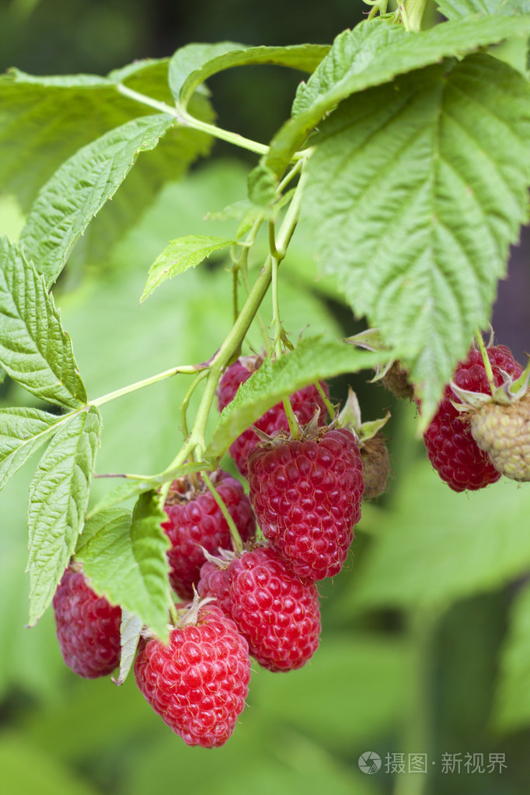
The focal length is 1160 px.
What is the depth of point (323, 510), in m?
0.200
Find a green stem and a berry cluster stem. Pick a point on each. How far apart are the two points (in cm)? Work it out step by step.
Green stem: pixel (235, 337), depth ≈ 20.1 cm
Berry cluster stem: pixel (224, 514), depth ≈ 20.2 cm
Offset across the image ≈ 3.1 cm
Depth offset = 20.2 - 20.1 = 0.1 cm
Straight-line distance = √(offset across the image² + depth offset²) = √(3.1² + 0.1²) = 3.1 cm
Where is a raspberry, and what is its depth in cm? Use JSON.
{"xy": [309, 499], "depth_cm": 19.8}
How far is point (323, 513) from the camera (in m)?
0.199
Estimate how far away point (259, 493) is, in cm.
20.1
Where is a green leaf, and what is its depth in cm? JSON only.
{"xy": [60, 505], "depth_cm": 19.0}
